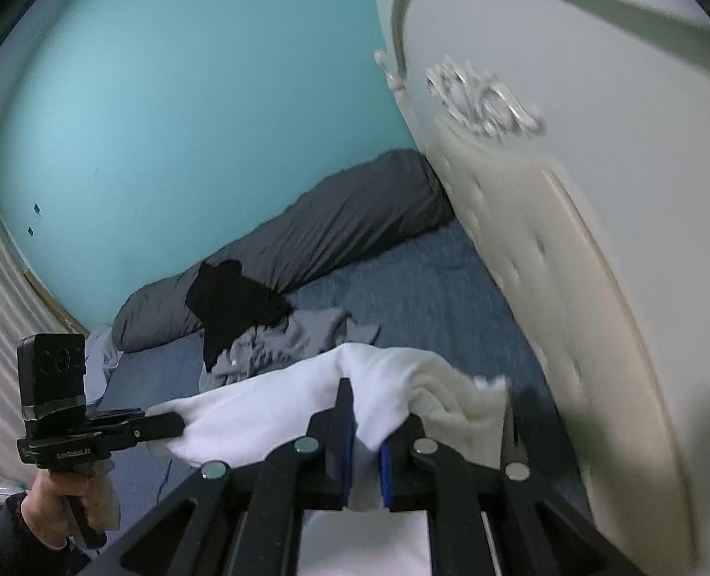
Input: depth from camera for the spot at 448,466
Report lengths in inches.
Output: 2.5
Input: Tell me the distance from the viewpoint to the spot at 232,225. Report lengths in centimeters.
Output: 123.1
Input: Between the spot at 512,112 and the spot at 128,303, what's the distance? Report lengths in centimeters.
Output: 177.3
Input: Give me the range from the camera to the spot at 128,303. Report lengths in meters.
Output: 1.312
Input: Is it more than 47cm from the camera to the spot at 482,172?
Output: No.
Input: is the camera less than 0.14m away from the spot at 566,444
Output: No.
